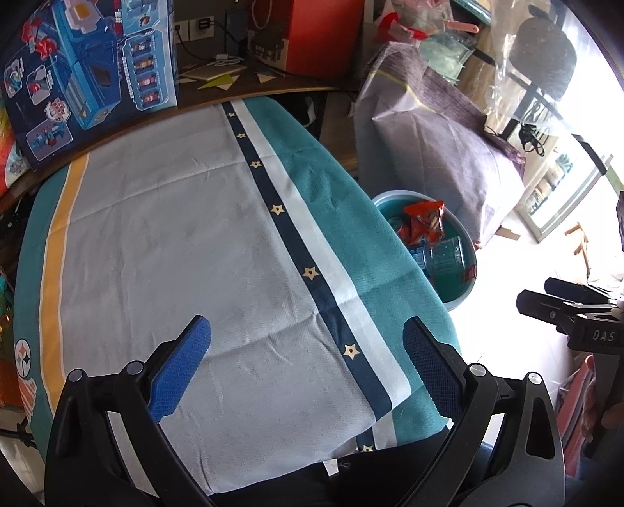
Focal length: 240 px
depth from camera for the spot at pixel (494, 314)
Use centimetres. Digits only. 79.5
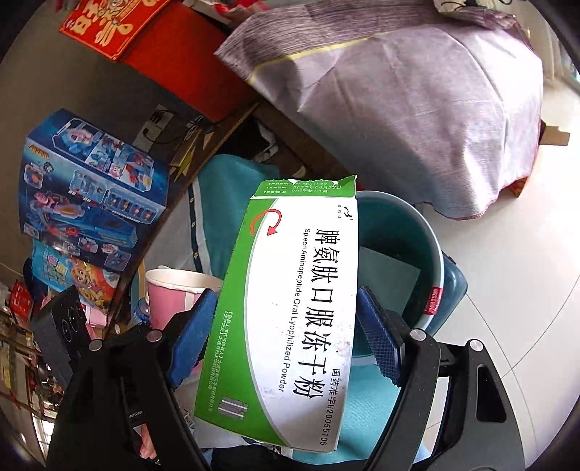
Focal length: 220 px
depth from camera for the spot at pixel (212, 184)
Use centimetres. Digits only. 47.7
